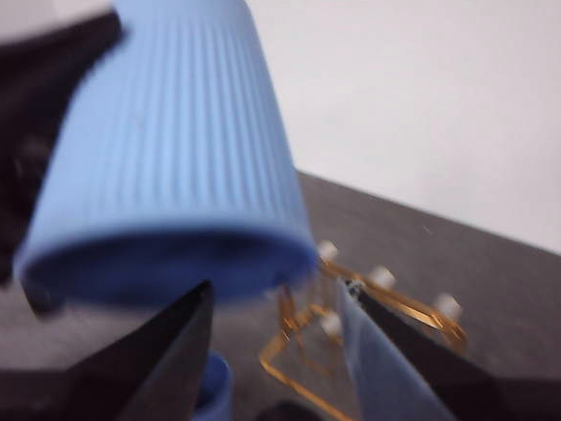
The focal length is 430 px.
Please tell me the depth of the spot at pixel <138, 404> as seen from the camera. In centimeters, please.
7.7 cm

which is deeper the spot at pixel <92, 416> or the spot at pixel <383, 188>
the spot at pixel <383, 188>

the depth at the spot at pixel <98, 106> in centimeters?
11.9 cm

